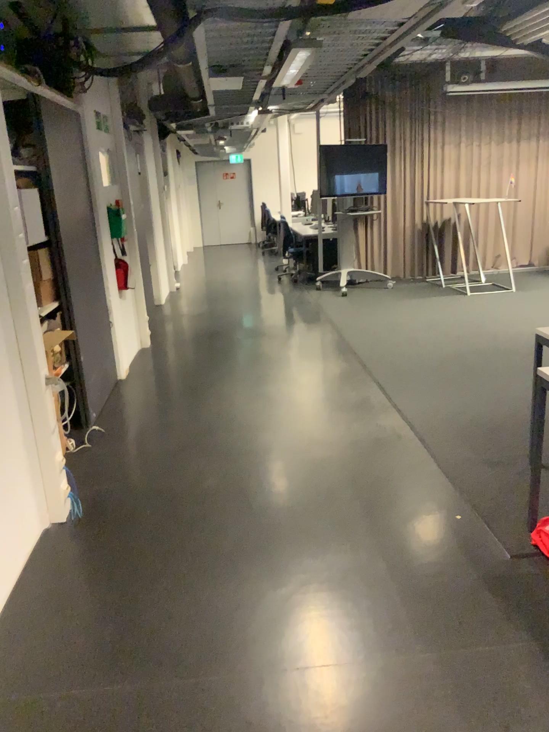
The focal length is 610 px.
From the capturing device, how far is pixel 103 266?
4801mm

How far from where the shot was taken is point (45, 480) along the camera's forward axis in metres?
2.77

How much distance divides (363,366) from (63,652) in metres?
3.33

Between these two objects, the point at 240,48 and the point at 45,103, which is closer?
the point at 240,48

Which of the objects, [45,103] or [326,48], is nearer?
[326,48]

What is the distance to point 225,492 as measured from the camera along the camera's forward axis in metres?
3.09

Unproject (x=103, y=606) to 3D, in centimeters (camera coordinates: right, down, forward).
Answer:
(-64, 93, 230)

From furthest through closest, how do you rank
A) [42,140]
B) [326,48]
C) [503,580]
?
[42,140] → [326,48] → [503,580]

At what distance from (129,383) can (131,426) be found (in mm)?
886

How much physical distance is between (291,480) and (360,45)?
2335 millimetres

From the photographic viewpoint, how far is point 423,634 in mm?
2061

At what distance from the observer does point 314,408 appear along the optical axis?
411cm

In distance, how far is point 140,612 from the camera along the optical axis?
2258 millimetres

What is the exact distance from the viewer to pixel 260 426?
152 inches

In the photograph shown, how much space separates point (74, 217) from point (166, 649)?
9.25ft

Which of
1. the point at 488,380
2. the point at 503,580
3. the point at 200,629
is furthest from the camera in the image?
the point at 488,380

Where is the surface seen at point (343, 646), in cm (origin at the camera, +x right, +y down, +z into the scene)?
(23, 96, 204)

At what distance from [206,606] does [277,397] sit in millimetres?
2195

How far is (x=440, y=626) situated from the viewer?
2.09 meters

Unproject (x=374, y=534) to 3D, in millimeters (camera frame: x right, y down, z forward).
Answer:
(440, 768, 2650)

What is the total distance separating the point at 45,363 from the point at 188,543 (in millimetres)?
1162

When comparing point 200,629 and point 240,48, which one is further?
point 240,48

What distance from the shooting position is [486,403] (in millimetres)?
4031
